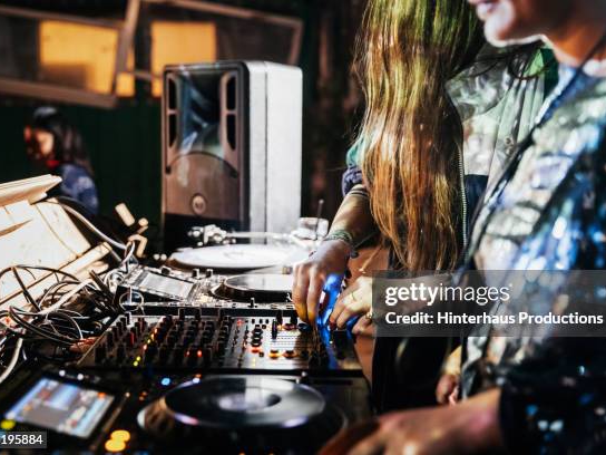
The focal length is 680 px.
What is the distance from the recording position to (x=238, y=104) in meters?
2.44

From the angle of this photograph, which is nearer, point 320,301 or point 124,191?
point 320,301

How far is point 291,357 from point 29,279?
0.84 meters

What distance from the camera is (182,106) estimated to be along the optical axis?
2582mm

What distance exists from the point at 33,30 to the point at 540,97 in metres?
5.65

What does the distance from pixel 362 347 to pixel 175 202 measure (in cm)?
132

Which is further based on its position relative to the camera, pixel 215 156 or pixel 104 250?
pixel 215 156

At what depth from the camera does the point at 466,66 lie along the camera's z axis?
4.63ft

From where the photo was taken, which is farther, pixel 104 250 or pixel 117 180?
pixel 117 180

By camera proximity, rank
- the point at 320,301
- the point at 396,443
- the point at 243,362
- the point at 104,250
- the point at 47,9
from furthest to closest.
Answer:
1. the point at 47,9
2. the point at 104,250
3. the point at 320,301
4. the point at 243,362
5. the point at 396,443

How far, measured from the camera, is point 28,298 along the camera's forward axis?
1.32 metres

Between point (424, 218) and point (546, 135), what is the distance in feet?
2.16

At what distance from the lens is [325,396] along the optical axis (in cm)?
87

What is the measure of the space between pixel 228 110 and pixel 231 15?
148 inches

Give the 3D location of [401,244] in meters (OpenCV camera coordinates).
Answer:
(0.21, 0.04, 1.48)

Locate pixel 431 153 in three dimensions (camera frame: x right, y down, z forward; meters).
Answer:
(0.27, -0.15, 1.41)

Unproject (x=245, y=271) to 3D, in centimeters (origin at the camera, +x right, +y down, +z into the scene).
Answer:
(-16, 13, 195)

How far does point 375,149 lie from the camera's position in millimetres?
1467

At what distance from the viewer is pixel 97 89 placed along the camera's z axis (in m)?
6.01

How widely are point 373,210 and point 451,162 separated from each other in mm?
195

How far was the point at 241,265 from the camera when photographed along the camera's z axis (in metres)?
1.91

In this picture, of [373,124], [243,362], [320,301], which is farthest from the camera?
[373,124]

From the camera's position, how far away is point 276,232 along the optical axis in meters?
2.54
